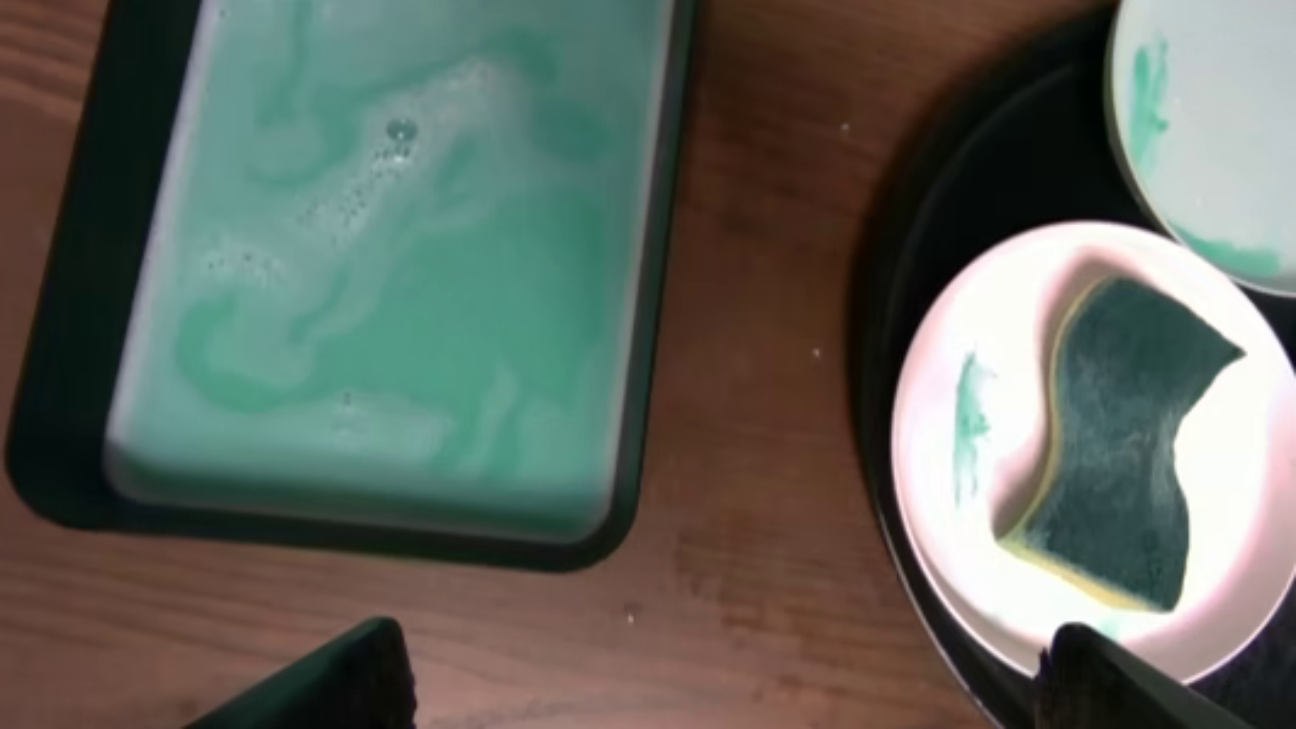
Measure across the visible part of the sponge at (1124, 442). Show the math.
True size ≈ 11.7 cm
Opposite edges: (1085, 588), (1164, 296)
Size in the image = sqrt((1164 - 1085)^2 + (588 - 296)^2) = 302 px
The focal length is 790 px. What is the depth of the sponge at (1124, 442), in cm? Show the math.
Depth = focal length * true size / size in the image = 790 * 11.7 / 302 = 30.6 cm
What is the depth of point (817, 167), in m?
0.326
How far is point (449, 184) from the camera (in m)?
0.296
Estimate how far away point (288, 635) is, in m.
0.273
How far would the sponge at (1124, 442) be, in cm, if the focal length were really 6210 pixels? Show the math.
Depth = focal length * true size / size in the image = 6210 * 11.7 / 302 = 240.6 cm
